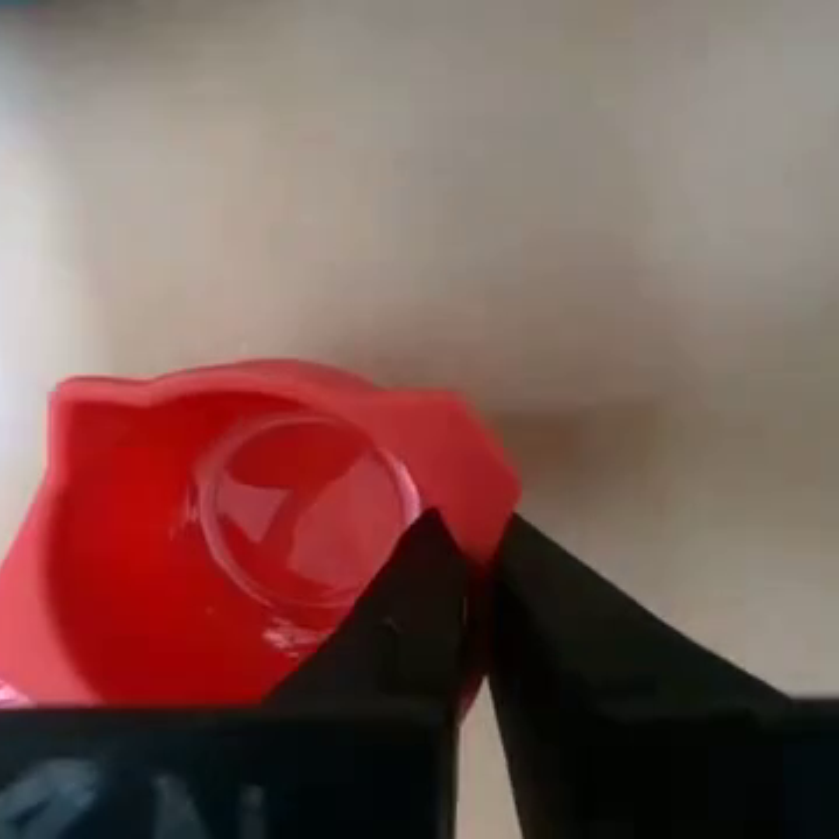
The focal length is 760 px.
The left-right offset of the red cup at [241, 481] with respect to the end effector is 36 millimetres left.
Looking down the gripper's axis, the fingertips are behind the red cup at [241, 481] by 11 millimetres.
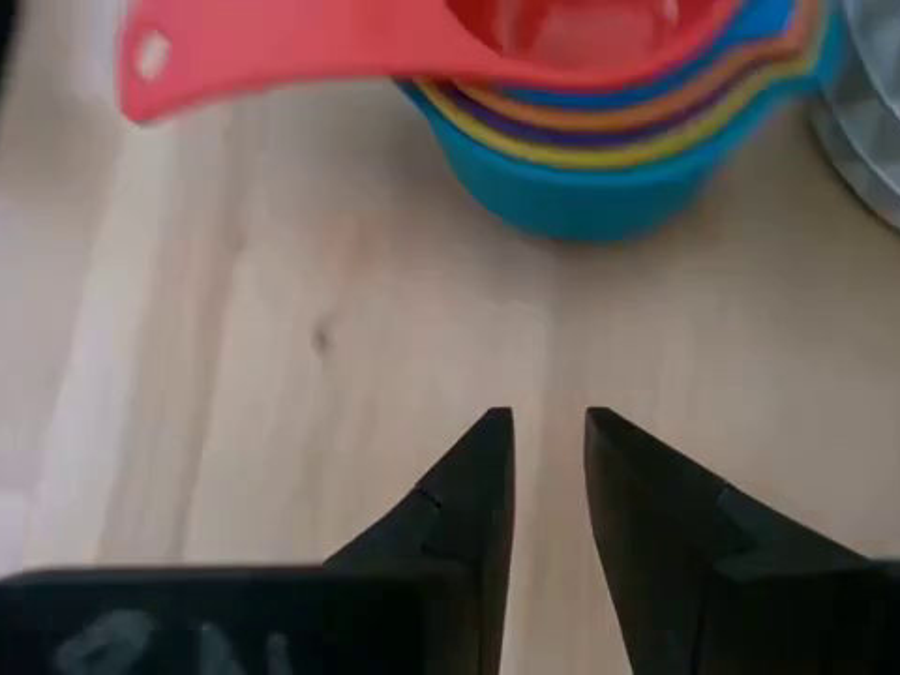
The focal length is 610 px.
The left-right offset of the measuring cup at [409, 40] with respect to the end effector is 26 millimetres left.
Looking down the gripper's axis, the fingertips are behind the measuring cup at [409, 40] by 20 millimetres.
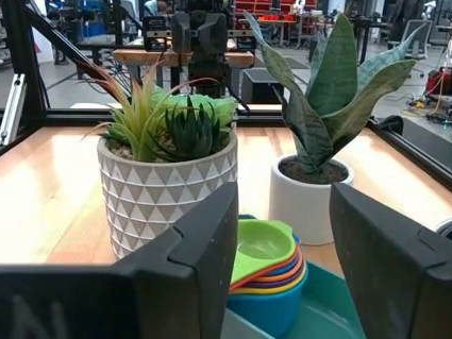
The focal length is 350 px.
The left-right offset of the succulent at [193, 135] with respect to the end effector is 58 millimetres left.
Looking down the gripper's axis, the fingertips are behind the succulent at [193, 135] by 173 millimetres.
